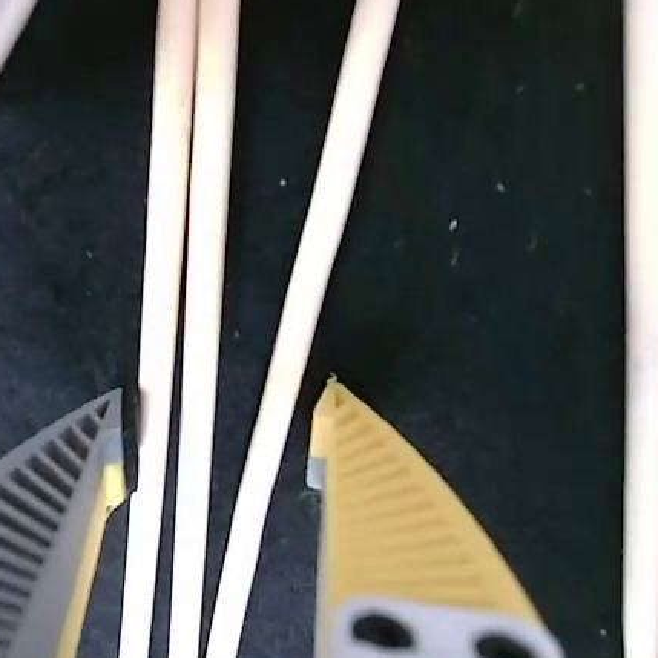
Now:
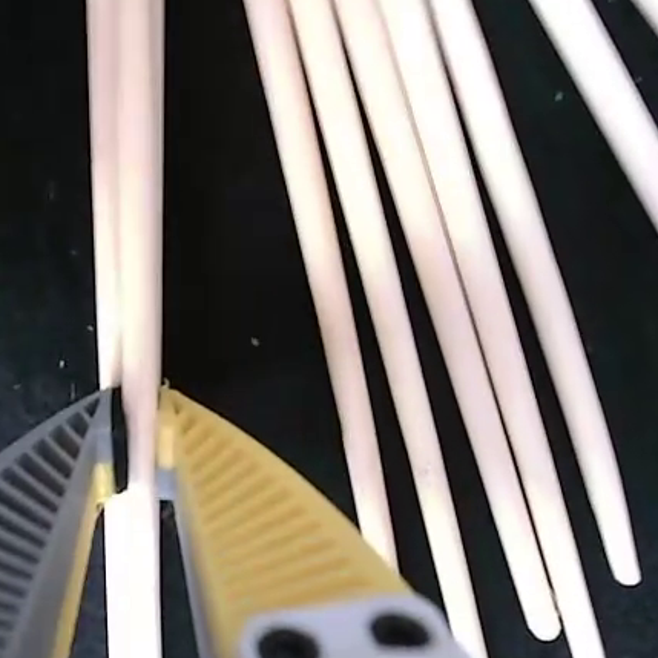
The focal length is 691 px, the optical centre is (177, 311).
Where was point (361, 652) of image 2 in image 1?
on the gripper
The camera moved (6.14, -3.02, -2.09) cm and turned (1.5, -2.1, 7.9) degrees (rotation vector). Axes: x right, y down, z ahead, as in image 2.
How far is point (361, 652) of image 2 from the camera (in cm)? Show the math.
Match in image 1: it moves with the camera, so can't triangulate
Depth by eye ~ 7.2 cm
